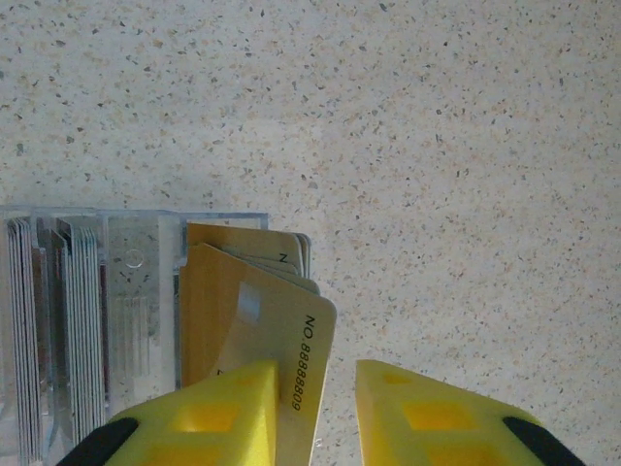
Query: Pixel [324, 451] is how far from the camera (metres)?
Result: Close to 0.228m.
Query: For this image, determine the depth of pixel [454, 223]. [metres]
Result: Depth: 0.239m.
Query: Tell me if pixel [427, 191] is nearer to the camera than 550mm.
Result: Yes.
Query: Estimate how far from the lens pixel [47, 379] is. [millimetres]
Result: 176mm or so.
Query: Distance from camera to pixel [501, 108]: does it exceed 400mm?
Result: No.
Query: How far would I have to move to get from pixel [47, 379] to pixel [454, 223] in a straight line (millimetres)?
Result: ~235mm
